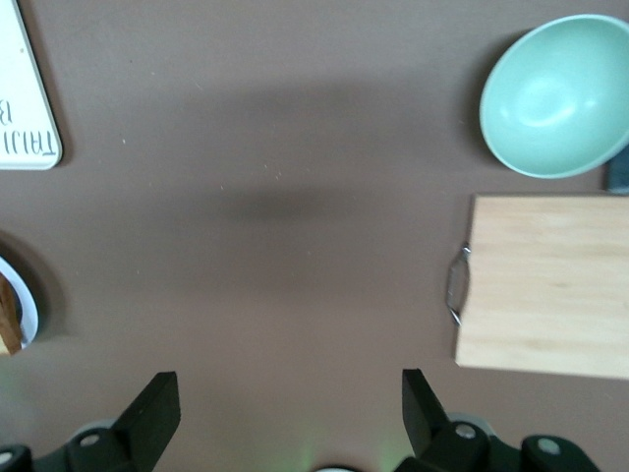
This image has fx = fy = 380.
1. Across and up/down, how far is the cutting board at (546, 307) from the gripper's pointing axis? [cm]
28.9 cm right and 5.7 cm down
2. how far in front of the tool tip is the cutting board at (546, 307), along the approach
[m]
about 0.281 m
